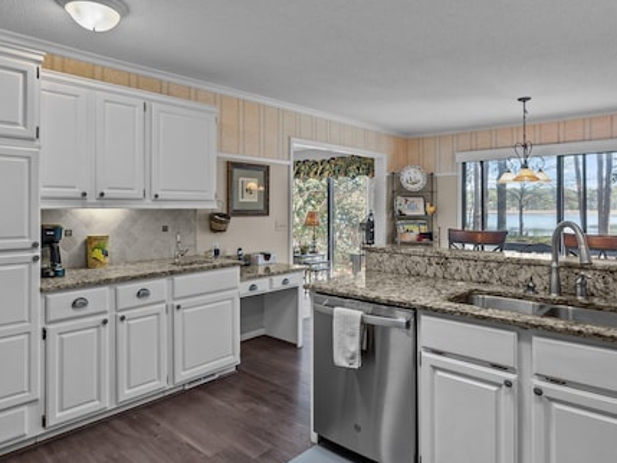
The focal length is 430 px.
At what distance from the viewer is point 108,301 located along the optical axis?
2734 millimetres

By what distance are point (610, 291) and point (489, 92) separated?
2.75 meters

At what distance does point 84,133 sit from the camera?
2.86 metres

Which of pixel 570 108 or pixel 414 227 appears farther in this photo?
pixel 414 227

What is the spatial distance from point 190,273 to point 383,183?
3877mm

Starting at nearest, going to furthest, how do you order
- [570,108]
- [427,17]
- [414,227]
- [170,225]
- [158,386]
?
[427,17]
[158,386]
[170,225]
[570,108]
[414,227]

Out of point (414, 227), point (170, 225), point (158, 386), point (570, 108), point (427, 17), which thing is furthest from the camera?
point (414, 227)

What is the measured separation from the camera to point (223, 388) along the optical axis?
327 centimetres

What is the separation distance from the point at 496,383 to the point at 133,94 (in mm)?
2886

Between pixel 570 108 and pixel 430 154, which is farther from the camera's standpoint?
pixel 430 154

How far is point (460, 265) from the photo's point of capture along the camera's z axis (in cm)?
252

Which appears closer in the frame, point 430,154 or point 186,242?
point 186,242

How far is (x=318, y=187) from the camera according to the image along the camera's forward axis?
302 inches

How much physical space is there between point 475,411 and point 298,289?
2459 mm

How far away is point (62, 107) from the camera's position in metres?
2.75

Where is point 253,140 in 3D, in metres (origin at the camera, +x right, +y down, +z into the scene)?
(-0.55, -0.93, 4.33)

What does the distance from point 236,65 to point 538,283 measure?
2.65 meters

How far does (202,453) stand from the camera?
2441 millimetres

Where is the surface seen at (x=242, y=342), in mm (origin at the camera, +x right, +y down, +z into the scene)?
(-644, 1079, 4293)

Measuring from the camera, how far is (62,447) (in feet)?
8.25

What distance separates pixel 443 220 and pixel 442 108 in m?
2.01

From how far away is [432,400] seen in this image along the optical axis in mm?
1998

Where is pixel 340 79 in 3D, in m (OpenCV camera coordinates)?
(0.28, -1.36, 3.79)
